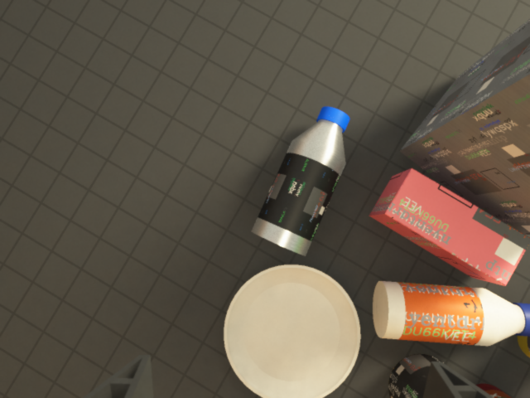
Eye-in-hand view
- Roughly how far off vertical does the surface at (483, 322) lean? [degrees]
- 89°
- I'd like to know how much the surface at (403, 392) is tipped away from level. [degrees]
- 90°
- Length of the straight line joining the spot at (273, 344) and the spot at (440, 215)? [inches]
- 8.1 inches
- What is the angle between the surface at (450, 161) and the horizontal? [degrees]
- 90°
